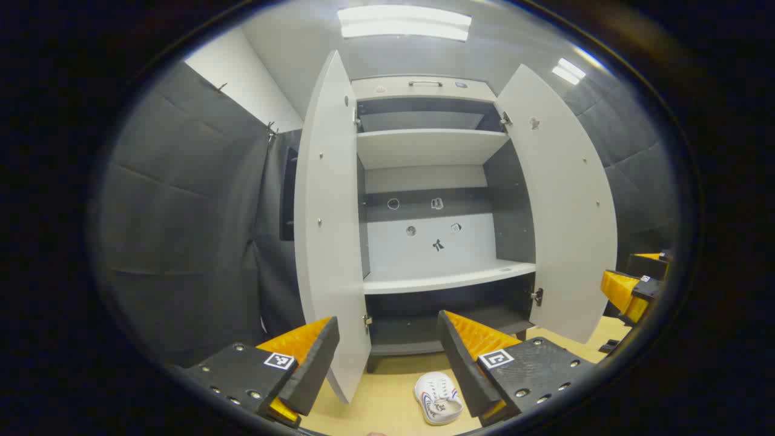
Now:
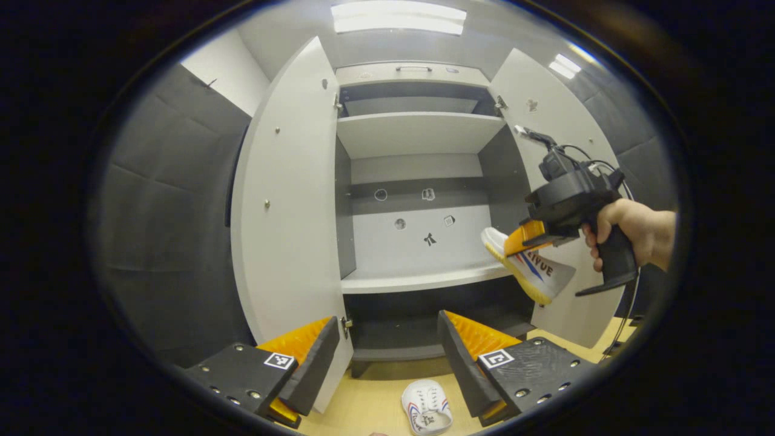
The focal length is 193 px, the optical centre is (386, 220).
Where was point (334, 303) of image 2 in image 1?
[358, 302]
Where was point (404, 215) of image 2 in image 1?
[414, 223]
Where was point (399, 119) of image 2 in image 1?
[413, 135]
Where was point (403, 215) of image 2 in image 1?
[414, 223]
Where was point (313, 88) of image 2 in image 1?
[339, 107]
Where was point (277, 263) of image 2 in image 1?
[326, 268]
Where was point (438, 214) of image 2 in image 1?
[446, 221]
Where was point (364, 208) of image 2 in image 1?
[378, 216]
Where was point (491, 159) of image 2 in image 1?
[495, 170]
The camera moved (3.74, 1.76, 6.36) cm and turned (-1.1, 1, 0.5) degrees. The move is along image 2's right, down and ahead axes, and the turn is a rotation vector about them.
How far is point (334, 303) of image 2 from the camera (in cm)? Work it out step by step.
Match in image 1: (358, 302)
Lens distortion: too large to triangulate
Estimated depth ≈ 36.3 cm
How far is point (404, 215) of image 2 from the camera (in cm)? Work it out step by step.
Match in image 1: (414, 223)
Lens distortion: small
With the camera's turn undone = (414, 223) rotated by (1.1, -1, -0.5) degrees = (411, 219)
Disparity in x = 411 − 404 = 7 px, too small to triangulate
Estimated depth ≈ 72.4 cm
